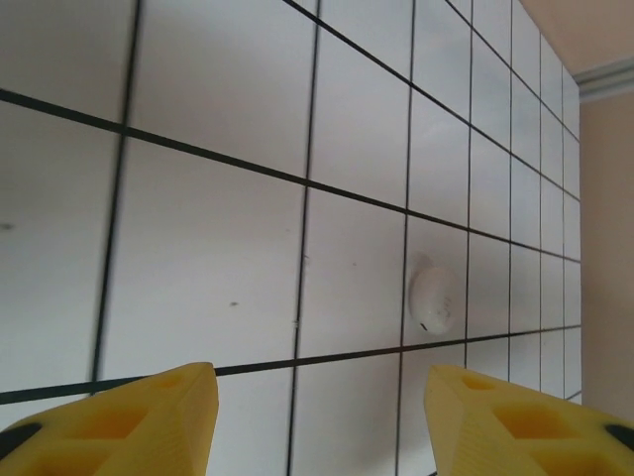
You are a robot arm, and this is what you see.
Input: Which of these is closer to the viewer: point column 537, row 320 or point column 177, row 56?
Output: Point column 177, row 56 is closest.
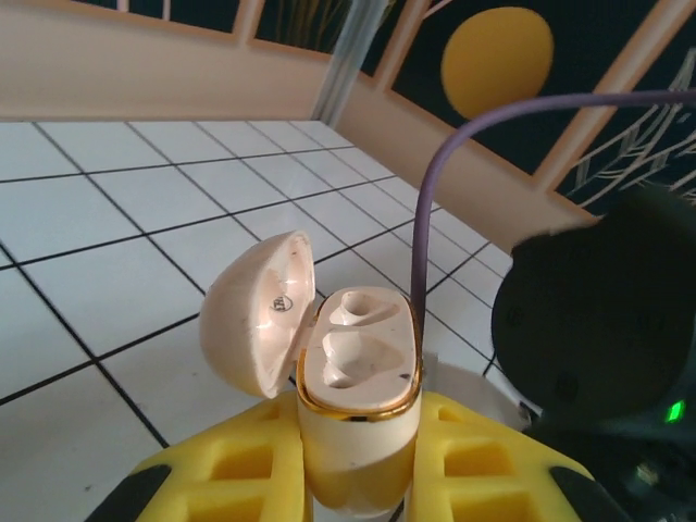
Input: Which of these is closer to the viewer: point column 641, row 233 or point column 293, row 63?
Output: Point column 641, row 233 is closest.
